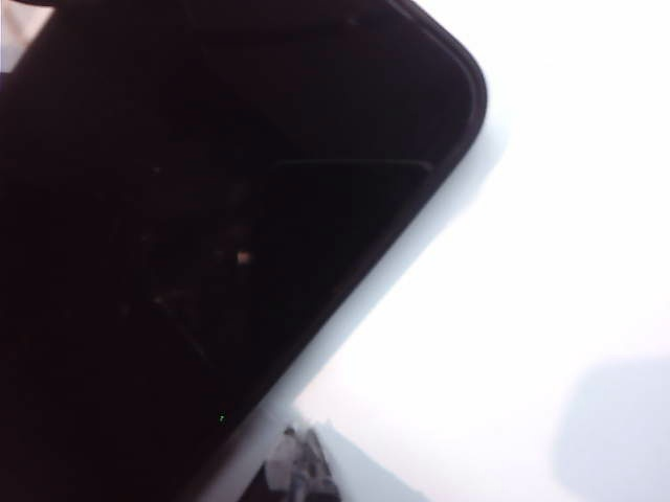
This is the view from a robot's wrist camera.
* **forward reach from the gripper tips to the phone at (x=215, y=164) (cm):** 4.5
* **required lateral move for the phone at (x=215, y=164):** left
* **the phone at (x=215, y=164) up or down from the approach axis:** up
